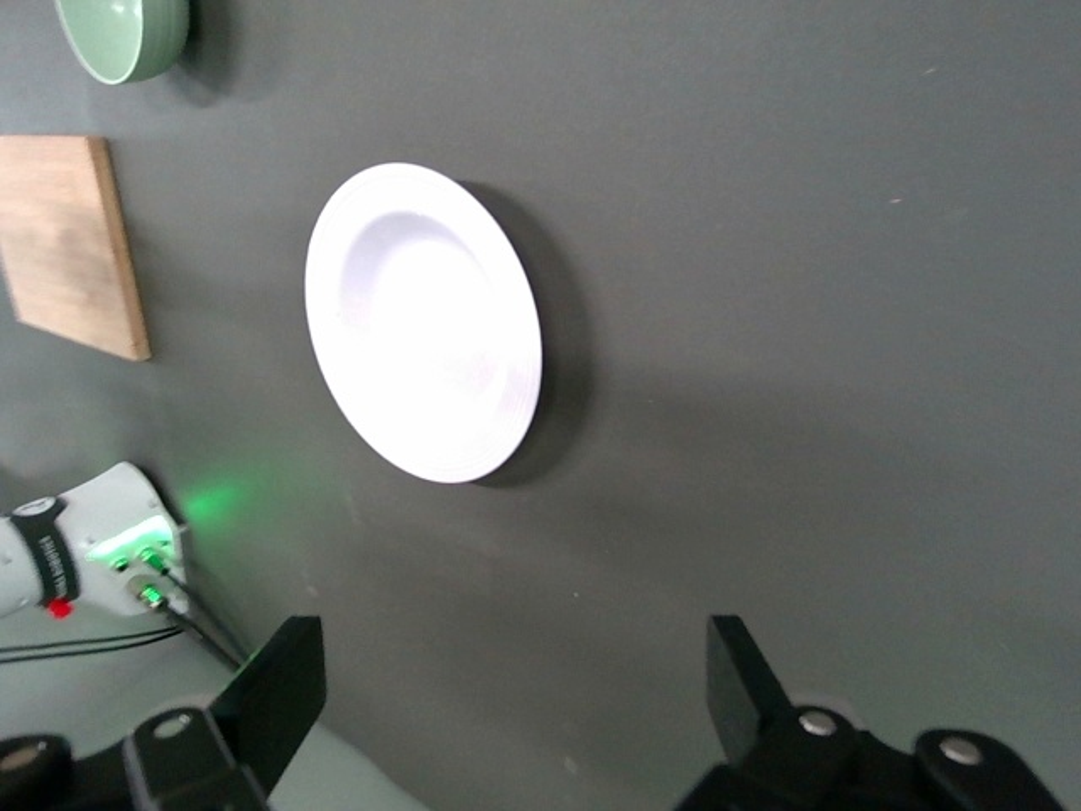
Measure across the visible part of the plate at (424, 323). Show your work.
True span ≈ 21.6 cm
Edge pixels: (372, 168), (476, 479)
Span in the image = sqrt((476 - 372)^2 + (479 - 168)^2) = 328 px
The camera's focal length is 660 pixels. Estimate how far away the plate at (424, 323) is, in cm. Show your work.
Distance = focal length * true span / span in the image = 660 * 21.6 / 328 = 43.5 cm
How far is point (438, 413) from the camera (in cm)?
48.1
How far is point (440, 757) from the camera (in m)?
0.651
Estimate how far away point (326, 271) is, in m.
0.482
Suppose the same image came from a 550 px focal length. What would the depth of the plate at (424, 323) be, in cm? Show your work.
Distance = focal length * true span / span in the image = 550 * 21.6 / 328 = 36.2 cm
